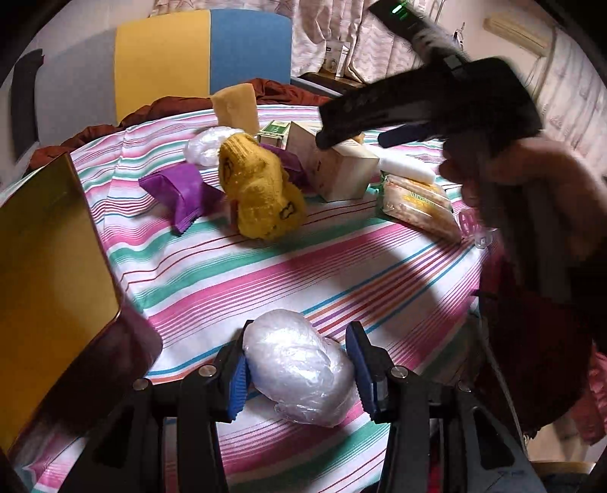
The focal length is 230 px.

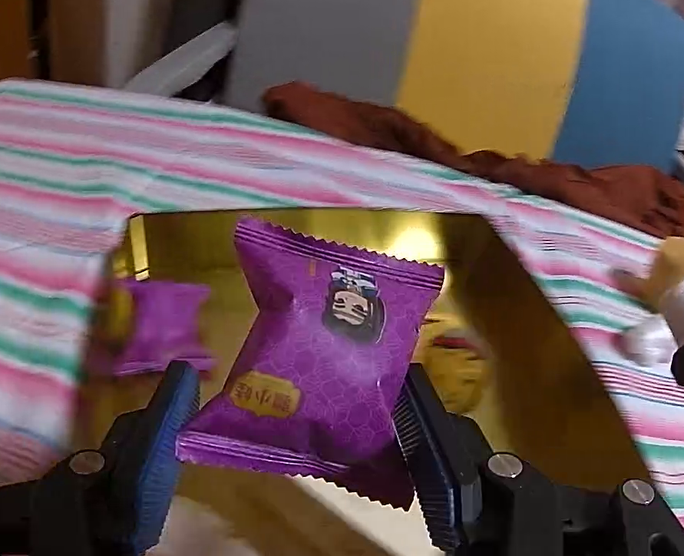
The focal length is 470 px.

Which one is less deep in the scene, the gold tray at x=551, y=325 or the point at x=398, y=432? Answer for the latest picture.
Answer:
point at x=398, y=432
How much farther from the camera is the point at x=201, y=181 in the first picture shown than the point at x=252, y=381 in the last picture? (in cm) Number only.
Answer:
6.3
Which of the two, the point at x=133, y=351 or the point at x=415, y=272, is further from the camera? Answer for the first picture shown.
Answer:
point at x=415, y=272
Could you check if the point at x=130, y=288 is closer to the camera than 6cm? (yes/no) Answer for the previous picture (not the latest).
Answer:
No
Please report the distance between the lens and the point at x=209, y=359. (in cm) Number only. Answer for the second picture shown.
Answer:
26.8
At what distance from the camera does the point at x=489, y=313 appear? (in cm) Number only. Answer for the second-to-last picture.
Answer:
16.5
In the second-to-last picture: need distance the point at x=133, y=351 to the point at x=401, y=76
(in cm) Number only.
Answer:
18.3
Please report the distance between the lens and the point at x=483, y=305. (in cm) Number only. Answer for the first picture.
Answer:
17.1
